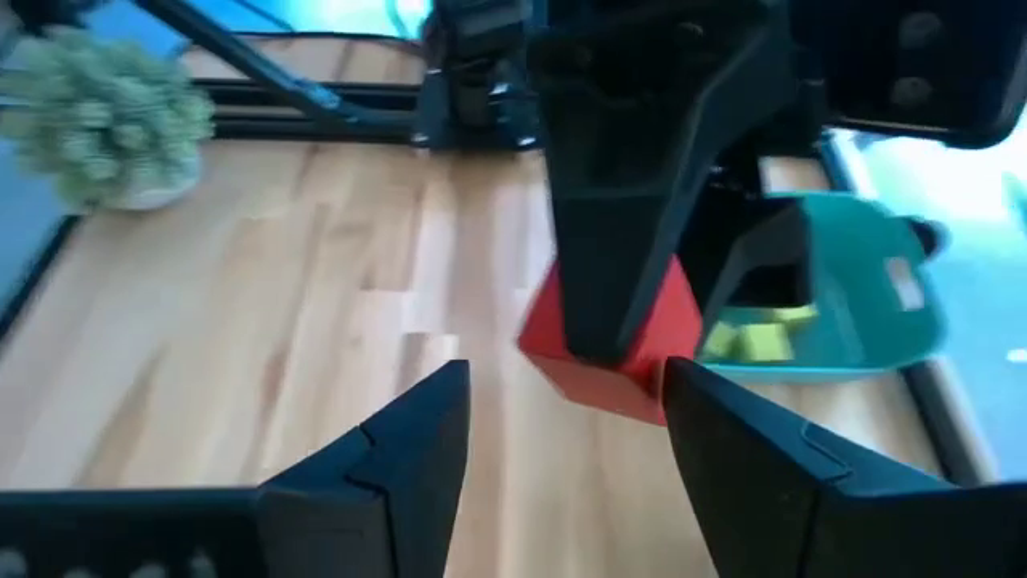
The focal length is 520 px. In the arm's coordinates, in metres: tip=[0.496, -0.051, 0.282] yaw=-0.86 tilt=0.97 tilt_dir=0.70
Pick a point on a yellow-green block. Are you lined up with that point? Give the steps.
Yellow-green block: at (764, 336)
Where the gripper would land if lowered vertically: (532, 566)
Gap right in the image ~ 0.181 m
Gap up in the image ~ 0.155 m
Image right, in the arm's axes = (cos(yaw), sin(yaw)) = (cos(-0.86), sin(-0.86)) = (0.652, -0.758)
Image up, in the arm's axes = (-sin(yaw), cos(yaw)) = (0.758, 0.652)
Move = gap right * image right + gap up * image up = 0.181 * (0.652, -0.758) + 0.155 * (0.758, 0.652) = (0.236, -0.036) m
Target = tip + move = (0.496, -0.051) + (0.236, -0.036) = (0.732, -0.087) m
Length of the move = sqrt(0.236**2 + (-0.036)**2) = 0.239 m
Lined up (within 0.02 m)? 0.239 >= 0.02, so no
